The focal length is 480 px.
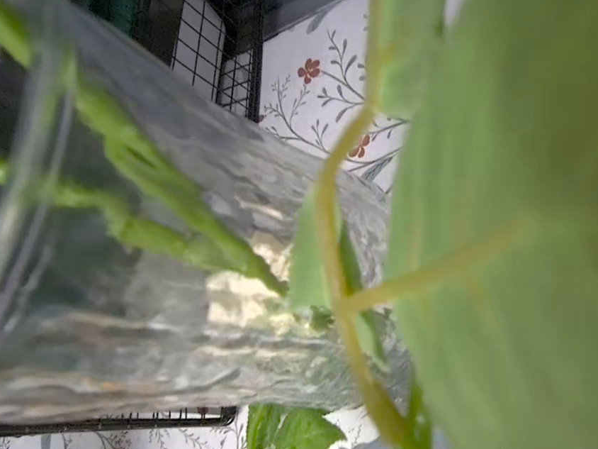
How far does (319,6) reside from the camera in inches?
14.24

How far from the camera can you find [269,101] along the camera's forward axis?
365 mm

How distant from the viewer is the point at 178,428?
1.112ft

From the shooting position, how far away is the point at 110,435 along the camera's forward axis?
382 millimetres

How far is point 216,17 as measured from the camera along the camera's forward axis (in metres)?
0.40

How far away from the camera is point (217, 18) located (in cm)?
39.4

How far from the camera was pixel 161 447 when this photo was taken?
1.129 feet

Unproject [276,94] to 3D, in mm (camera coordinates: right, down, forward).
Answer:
(-11, -86, 362)

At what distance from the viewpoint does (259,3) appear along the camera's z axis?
15.61 inches

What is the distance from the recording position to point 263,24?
39.4cm
